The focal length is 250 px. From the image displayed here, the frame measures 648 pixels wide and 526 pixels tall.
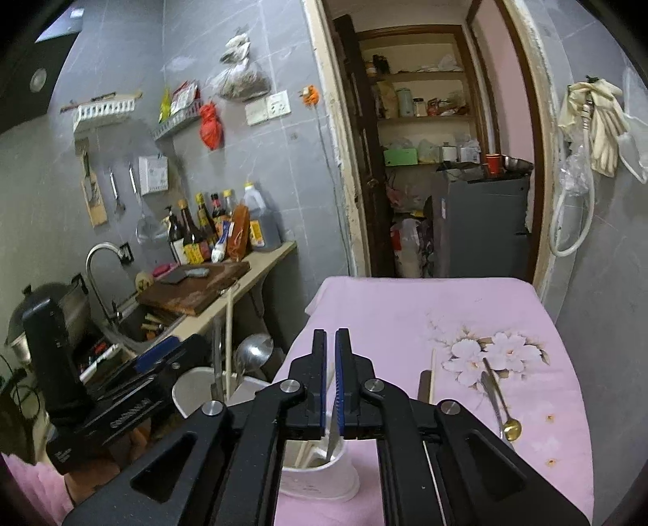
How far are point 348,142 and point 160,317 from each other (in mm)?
841

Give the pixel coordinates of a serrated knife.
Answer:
(332, 435)

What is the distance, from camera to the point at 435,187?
125.8 cm

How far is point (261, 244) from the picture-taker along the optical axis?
0.87 m

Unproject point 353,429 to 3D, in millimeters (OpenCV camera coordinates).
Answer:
(9, 49, 67)

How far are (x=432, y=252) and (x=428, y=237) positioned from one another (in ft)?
0.38

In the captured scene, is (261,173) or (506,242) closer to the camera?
(261,173)

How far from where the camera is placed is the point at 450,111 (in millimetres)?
1454

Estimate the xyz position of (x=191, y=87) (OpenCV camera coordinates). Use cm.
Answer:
(-54.3, -75.1, 68.6)

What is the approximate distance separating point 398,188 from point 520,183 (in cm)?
106.5

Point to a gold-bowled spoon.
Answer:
(511,427)

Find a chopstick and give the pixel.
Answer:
(431, 376)

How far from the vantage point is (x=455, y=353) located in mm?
344

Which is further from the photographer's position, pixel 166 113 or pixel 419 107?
pixel 419 107

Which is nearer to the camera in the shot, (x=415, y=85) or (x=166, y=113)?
(x=166, y=113)

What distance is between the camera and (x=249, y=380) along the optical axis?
22.2cm

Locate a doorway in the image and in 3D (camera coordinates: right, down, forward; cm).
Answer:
(438, 161), at (85.6, -85.3, 163.2)

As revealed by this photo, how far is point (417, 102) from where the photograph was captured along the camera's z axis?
59.72 inches

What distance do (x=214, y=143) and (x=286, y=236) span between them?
46.3cm

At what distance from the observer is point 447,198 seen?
1.01m

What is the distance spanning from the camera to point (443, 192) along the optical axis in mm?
1092
